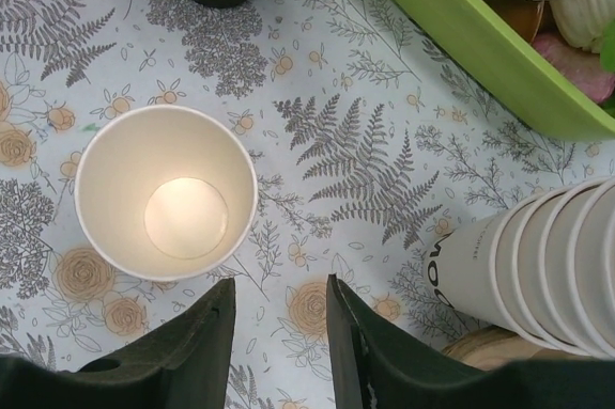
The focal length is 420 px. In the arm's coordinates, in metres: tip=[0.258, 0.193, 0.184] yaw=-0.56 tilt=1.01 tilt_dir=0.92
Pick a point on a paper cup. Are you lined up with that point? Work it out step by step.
Paper cup: pixel (509, 248)
Spot straight below the gripper: (252, 288)
Gap right in the image ≈ 0.125 m
Gap up in the image ≈ 0.021 m
Image right, in the arm's axes = (cos(yaw), sin(yaw)) = (cos(-0.56), sin(-0.56)) = (0.847, -0.531)
Image up, in the arm's axes = (-sin(yaw), cos(yaw)) = (0.531, 0.847)
Move = gap right × image right + gap up × image up = 0.125 × (0.847, -0.531) + 0.021 × (0.531, 0.847) = (0.117, -0.049) m
Goal = tip + move = (0.258, 0.193) + (0.117, -0.049) = (0.375, 0.144) m
Distance to move = √(0.117² + (-0.049)²) = 0.127 m
Lined up (within 0.02 m)? 0.127 ≥ 0.02, so no
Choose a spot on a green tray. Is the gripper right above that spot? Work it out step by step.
Green tray: pixel (437, 0)
Spot straight below the gripper: (252, 288)
Gap right in the image ≈ 0.128 m
Gap up in the image ≈ 0.205 m
Image right, in the arm's axes = (cos(yaw), sin(yaw)) = (cos(-0.56), sin(-0.56)) = (0.847, -0.531)
Image up, in the arm's axes = (-sin(yaw), cos(yaw)) = (0.531, 0.847)
Move = gap right × image right + gap up × image up = 0.128 × (0.847, -0.531) + 0.205 × (0.531, 0.847) = (0.217, 0.106) m
Goal = tip + move = (0.258, 0.193) + (0.217, 0.106) = (0.475, 0.299) m
Distance to move = √(0.217² + 0.106²) = 0.242 m
Lined up (within 0.02 m)? 0.242 ≥ 0.02, so no
